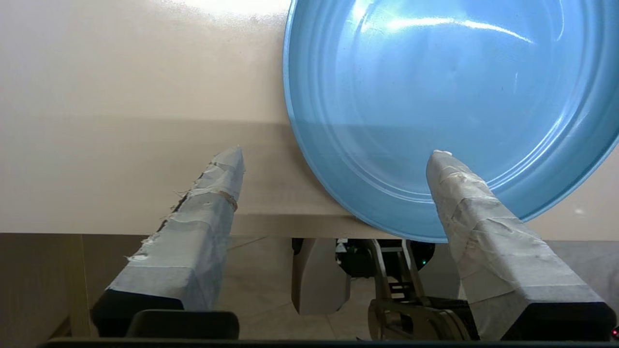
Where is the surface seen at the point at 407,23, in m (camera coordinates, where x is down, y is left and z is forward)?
(-0.087, -0.054, 0.171)

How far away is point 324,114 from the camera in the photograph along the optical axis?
0.590ft

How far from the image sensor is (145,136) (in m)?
0.181

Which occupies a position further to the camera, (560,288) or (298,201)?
(298,201)

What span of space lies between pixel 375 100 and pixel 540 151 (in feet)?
0.364

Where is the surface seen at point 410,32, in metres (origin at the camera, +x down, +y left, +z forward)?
(-0.083, -0.056, 0.173)

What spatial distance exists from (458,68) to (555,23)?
0.194ft

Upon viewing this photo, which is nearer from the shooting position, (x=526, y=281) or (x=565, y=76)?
(x=526, y=281)

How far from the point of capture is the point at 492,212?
10.0 centimetres

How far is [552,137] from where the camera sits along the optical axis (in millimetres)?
192

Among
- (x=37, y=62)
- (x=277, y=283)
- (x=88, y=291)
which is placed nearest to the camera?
(x=37, y=62)

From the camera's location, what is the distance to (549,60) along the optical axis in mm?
183

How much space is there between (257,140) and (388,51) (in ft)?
0.297

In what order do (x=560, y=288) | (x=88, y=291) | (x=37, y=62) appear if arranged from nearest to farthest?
(x=560, y=288) < (x=37, y=62) < (x=88, y=291)

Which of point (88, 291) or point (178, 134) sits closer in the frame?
point (178, 134)

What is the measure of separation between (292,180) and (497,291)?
133 mm

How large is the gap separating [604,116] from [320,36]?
6.73 inches

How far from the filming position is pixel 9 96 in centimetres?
16.8

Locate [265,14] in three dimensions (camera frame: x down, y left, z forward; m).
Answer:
(-0.089, 0.024, 0.166)

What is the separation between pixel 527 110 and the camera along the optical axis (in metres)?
0.193

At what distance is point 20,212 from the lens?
0.620 feet

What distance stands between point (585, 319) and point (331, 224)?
0.490ft

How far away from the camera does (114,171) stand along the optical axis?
0.186 meters
